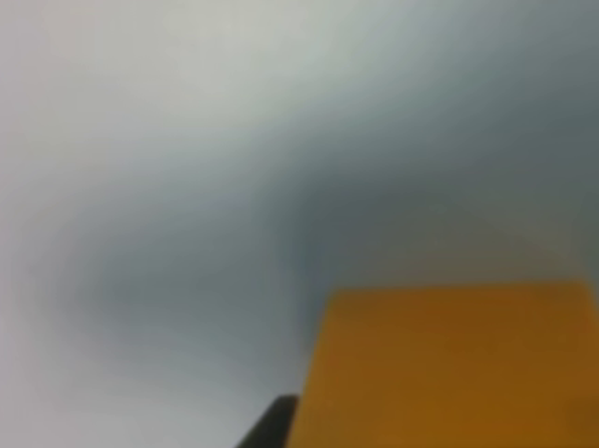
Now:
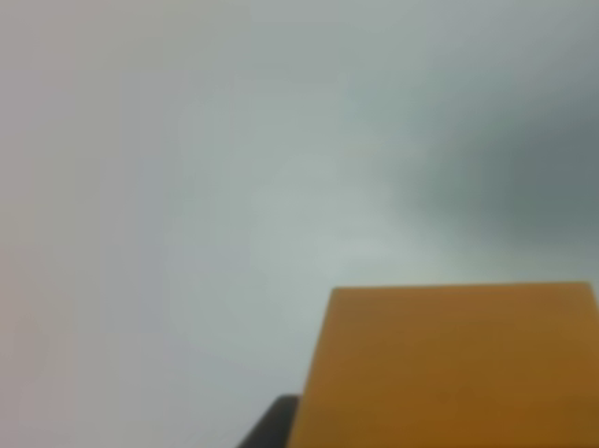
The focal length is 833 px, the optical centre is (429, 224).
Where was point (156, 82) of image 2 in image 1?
out of view
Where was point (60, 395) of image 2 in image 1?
out of view
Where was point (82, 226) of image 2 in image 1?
out of view
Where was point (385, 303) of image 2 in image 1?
moved
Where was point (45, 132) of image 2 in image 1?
out of view
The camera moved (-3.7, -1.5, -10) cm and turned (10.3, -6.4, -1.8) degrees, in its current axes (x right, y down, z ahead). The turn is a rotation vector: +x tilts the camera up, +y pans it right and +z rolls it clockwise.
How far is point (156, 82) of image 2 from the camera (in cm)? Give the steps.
Match in image 1: out of view, so can't triangulate
Depth ≈ 20.1 cm
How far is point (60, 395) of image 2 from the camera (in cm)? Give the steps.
Match in image 1: out of view, so can't triangulate
Depth ≈ 22.2 cm
